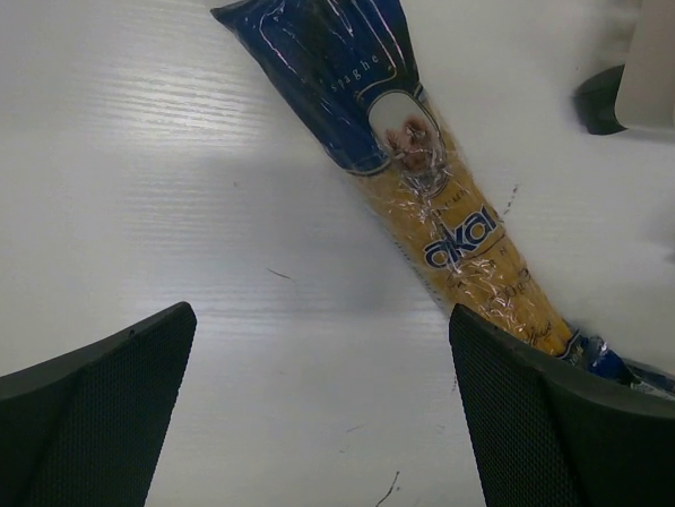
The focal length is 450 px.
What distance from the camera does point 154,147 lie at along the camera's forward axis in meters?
0.24

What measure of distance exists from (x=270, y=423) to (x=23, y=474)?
244 millimetres

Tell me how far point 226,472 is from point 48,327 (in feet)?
0.50

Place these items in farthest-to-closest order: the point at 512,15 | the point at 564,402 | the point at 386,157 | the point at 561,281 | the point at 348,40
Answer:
the point at 561,281
the point at 512,15
the point at 386,157
the point at 348,40
the point at 564,402

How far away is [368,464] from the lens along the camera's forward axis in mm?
321

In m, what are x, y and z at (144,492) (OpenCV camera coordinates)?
(-0.050, 0.061, 0.111)

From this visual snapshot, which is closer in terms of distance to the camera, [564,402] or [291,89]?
[564,402]

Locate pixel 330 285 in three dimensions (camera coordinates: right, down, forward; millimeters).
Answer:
(-4, 20, 273)

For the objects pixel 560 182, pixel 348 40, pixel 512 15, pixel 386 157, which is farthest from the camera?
pixel 560 182

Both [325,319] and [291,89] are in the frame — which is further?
[325,319]

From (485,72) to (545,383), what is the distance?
0.691 feet

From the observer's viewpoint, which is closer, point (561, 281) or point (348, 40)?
point (348, 40)

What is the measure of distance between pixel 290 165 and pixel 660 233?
249mm

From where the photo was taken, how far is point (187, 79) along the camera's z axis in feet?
0.75

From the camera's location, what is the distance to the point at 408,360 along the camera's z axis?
11.73 inches

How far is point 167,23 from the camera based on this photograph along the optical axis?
0.720 feet

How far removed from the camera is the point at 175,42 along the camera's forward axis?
8.76 inches

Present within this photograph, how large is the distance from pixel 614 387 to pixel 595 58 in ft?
0.78

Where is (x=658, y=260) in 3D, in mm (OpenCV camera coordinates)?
(219, 5, 300)

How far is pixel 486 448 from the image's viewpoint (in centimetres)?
11.0

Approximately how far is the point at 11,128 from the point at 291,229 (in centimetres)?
15.1

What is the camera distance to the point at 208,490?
1.017 ft

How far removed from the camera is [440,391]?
1.015ft
